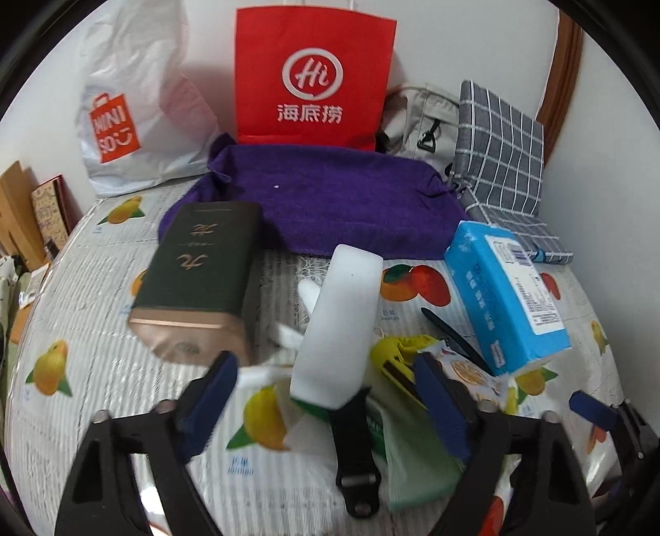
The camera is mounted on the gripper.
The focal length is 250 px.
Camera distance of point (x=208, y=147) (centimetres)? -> 31.5
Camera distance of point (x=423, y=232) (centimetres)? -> 24.3
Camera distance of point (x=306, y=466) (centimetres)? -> 13.4
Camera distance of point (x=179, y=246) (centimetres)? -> 15.7
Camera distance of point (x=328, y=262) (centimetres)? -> 24.8
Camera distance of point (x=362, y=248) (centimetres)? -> 24.1
